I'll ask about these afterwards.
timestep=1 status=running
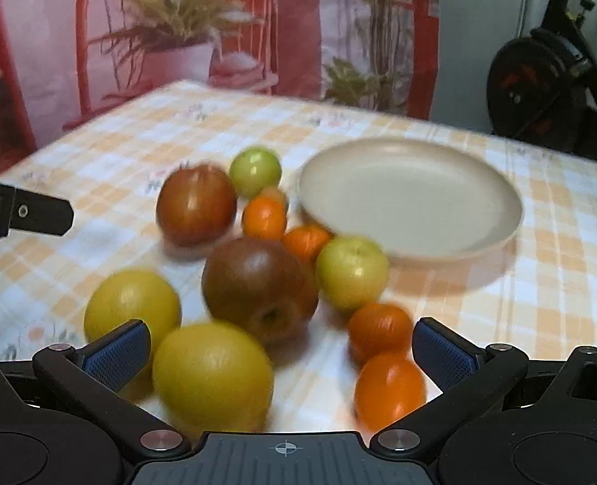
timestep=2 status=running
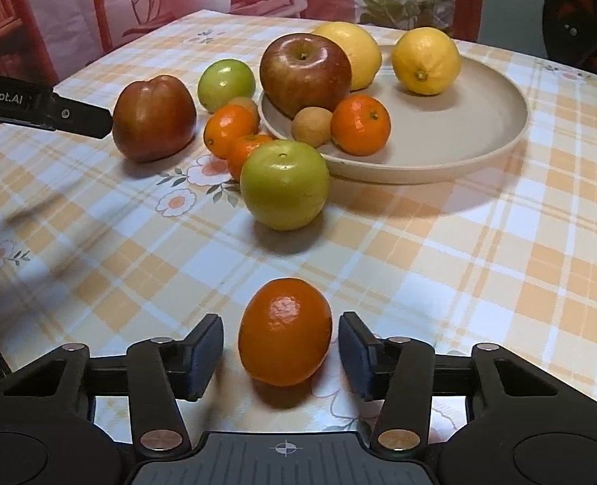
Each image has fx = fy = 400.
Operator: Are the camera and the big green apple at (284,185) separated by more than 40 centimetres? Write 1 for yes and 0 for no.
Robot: 0
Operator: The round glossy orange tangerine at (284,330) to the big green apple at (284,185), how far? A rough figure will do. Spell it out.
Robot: Eight centimetres.
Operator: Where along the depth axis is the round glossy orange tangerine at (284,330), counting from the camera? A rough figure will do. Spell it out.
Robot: Thirteen centimetres.
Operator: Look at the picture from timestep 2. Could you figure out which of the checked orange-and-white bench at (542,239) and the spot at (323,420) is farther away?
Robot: The checked orange-and-white bench at (542,239).
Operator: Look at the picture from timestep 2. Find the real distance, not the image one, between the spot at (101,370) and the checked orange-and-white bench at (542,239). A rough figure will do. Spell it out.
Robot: Twenty-one centimetres.
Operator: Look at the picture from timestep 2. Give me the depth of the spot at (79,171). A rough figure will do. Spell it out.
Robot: Thirty centimetres.
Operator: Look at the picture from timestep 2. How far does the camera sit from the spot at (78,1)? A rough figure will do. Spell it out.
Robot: Fifty-six centimetres.
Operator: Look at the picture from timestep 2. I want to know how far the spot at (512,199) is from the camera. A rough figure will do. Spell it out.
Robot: Twenty-one centimetres.
